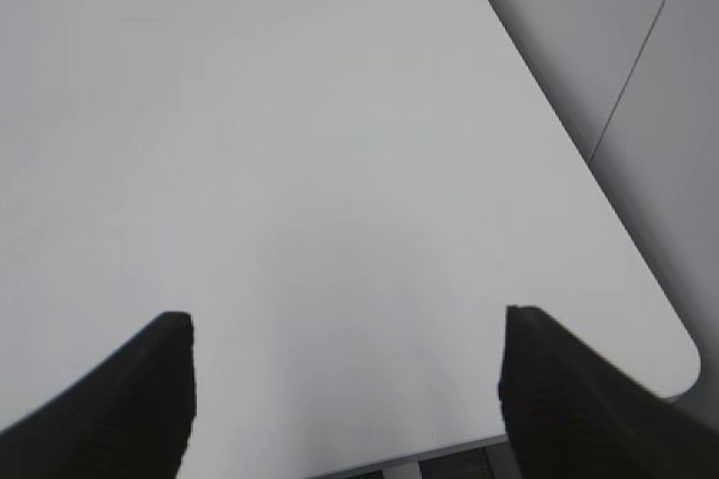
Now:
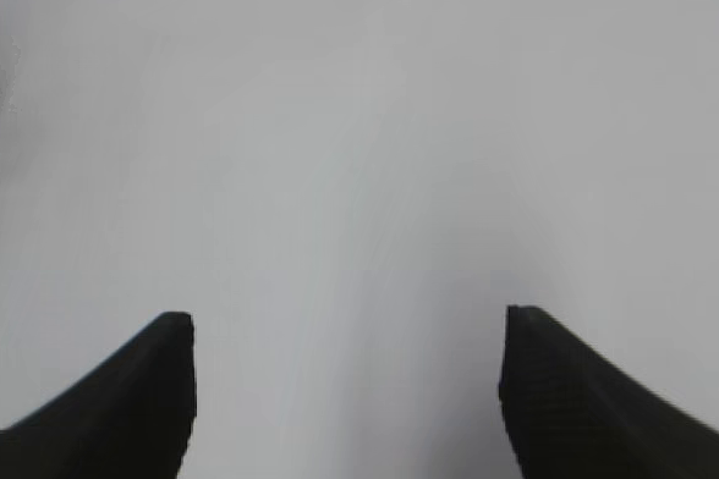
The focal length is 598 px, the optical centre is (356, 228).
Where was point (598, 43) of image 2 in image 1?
[381, 66]
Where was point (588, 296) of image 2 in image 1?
[411, 266]
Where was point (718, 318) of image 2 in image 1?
[517, 261]
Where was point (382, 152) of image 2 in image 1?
[207, 182]
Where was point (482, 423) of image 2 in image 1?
[338, 394]
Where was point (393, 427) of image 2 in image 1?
[256, 420]
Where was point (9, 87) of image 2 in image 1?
out of view
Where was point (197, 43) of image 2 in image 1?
[4, 115]
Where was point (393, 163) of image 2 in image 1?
[219, 189]
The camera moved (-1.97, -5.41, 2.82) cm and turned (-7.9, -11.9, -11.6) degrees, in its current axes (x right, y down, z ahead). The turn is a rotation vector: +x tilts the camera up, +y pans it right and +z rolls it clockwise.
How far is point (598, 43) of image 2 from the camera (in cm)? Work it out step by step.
Match in image 1: (381, 66)
Lens distortion: small
With the camera's turn undone = (381, 66) rotated by (7.9, 11.9, 11.6) degrees = (557, -12)
Parallax in y = -12 − 43 = -55 px
Pixels from centre = -12 − 228 = -240 px
Depth = (focal length × move down − pixels from centre × move ahead) / parallax = (598 × (-5.41) − (-240) × 2.82) / (-55) = (-3235.18 − (-676.8)) / (-55) = -2558.38 / (-55) = 46.5 cm
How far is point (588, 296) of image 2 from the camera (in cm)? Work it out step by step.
Match in image 1: (411, 266)
Lens distortion: small
With the camera's turn undone = (411, 266) rotated by (7.9, 11.9, 11.6) degrees = (539, 207)
Parallax in y = 207 − 296 = -89 px
Pixels from centre = 207 − 228 = -21 px
Depth = (focal length × move down − pixels from centre × move ahead) / parallax = (598 × (-5.41) − (-21) × 2.82) / (-89) = (-3235.18 − (-59.22)) / (-89) = -3175.96 / (-89) = 35.7 cm
